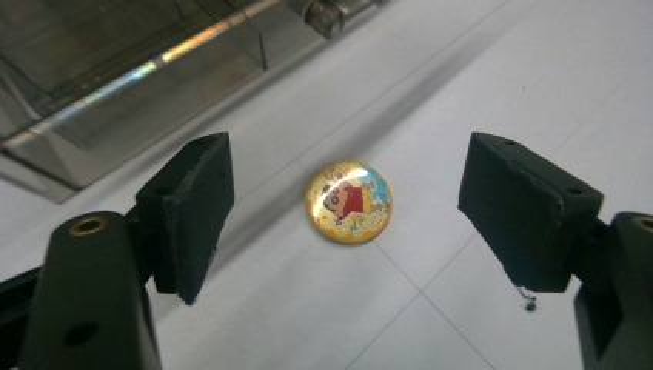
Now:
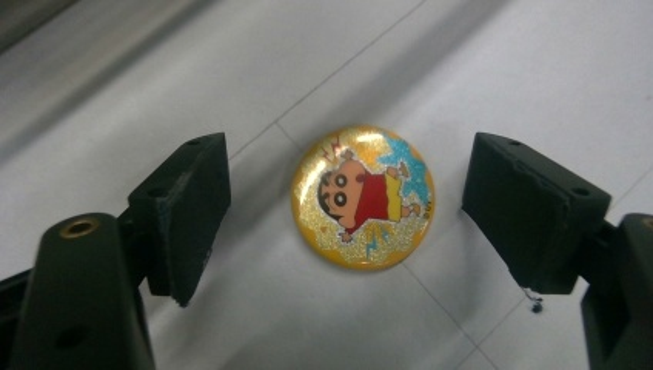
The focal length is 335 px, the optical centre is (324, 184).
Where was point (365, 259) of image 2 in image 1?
[350, 235]
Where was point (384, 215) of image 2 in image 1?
[361, 209]
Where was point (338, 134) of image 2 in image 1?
[333, 165]
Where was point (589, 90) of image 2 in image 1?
hidden
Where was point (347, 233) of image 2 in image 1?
[339, 219]
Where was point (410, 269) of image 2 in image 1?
[377, 243]
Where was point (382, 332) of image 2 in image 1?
[361, 282]
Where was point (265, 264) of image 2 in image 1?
[288, 240]
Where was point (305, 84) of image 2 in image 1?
[314, 137]
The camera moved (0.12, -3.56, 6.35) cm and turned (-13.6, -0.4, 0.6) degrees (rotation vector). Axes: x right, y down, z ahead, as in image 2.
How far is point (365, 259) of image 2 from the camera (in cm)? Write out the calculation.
In image 1: (350, 235)
Lens distortion: small
Without the rotation = (350, 235) rotated by (13.6, 0.4, -0.6) degrees = (352, 155)
Disparity in y = 155 - 259 = -104 px
Pixels from centre = 155 - 184 = -29 px
Depth = (focal length * move down - pixels from centre * move ahead) / disparity = (335 * (-3.56) - (-29) * 6.35) / (-104) = (-1192.6 - (-184.15)) / (-104) = -1008.45 / (-104) = 9.7 cm
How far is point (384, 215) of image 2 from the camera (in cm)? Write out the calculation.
In image 1: (361, 209)
Lens distortion: small
Without the rotation = (361, 209) rotated by (13.6, 0.4, -0.6) degrees = (364, 129)
Disparity in y = 129 - 215 = -86 px
Pixels from centre = 129 - 184 = -55 px
Depth = (focal length * move down - pixels from centre * move ahead) / disparity = (335 * (-3.56) - (-55) * 6.35) / (-86) = (-1192.6 - (-349.25)) / (-86) = -843.35 / (-86) = 9.8 cm
